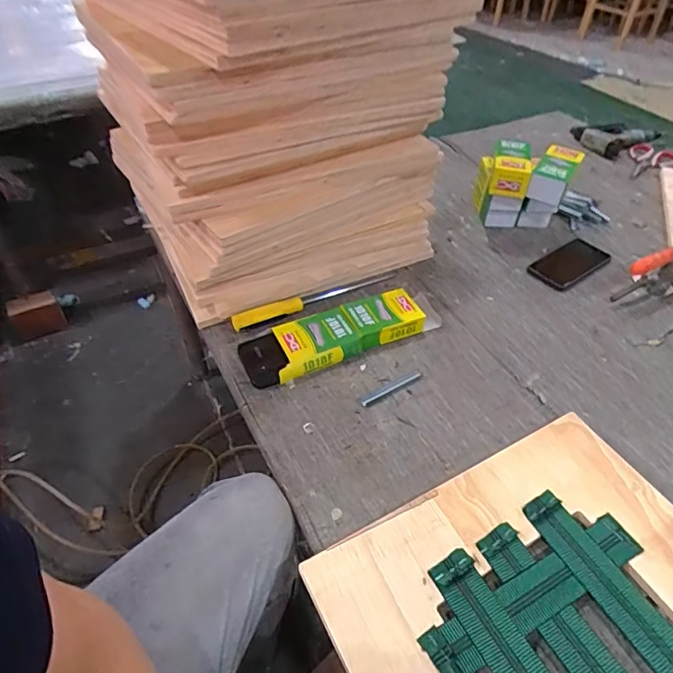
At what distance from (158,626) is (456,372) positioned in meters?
0.47

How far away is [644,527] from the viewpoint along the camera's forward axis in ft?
1.79

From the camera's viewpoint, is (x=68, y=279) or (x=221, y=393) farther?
(x=68, y=279)

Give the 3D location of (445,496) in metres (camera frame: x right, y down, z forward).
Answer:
(0.123, 0.180, 0.563)

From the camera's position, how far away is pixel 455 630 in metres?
0.47

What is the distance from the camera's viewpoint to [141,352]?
1404mm

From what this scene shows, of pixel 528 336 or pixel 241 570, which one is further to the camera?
pixel 528 336

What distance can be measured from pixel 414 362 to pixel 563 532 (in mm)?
287

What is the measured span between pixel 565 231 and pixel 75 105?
3.650 ft

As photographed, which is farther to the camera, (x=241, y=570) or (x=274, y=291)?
(x=274, y=291)

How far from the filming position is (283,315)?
0.77 m

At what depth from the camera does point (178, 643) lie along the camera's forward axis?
0.45 m

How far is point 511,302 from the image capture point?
830mm

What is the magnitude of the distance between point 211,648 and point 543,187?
850 mm

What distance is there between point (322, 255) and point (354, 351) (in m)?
0.18

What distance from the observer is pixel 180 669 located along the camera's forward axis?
45.0 centimetres

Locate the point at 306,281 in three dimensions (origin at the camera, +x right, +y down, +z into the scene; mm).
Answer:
(-48, -88, 807)

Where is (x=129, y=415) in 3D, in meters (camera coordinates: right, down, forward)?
(-0.536, 0.205, 1.300)

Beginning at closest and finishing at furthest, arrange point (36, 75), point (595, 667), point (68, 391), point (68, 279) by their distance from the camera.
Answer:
1. point (595, 667)
2. point (36, 75)
3. point (68, 391)
4. point (68, 279)

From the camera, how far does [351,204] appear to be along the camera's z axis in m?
0.79

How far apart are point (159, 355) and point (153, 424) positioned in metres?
0.21

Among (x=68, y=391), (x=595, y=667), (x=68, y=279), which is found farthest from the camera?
(x=68, y=279)

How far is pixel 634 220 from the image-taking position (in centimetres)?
103.3
